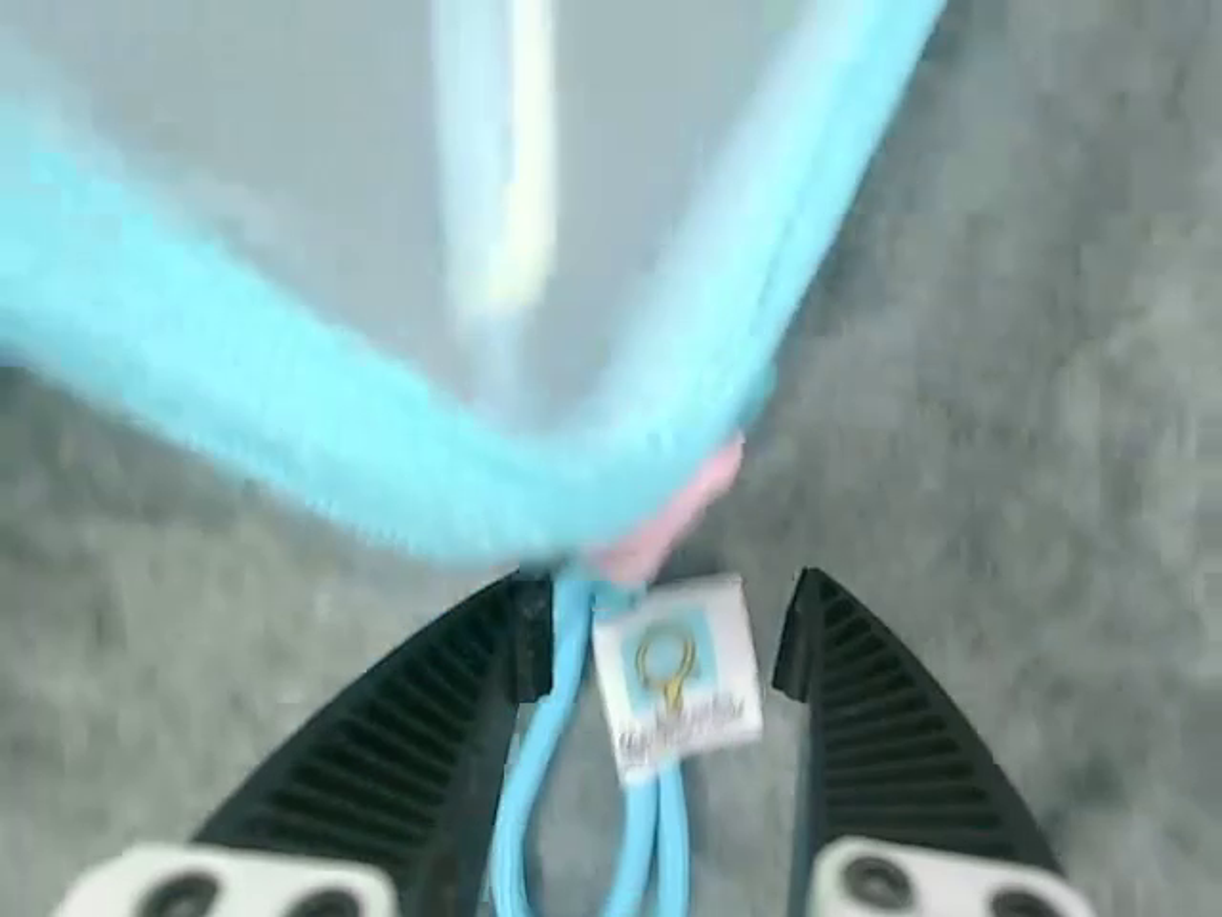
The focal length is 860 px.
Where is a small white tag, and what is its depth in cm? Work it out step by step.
Location: (676, 658)
Edge pixels: (660, 589), (696, 753)
Size in the image = √((696 - 660)² + (753 - 589)²) = 168 px
True size ≈ 3.2 cm
Distance from the camera = focal length × true size / size in the image = 860 × 3.2 / 168 = 16.4 cm
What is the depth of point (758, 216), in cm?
14.2
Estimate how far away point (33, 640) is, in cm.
14.5
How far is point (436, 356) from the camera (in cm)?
14.8
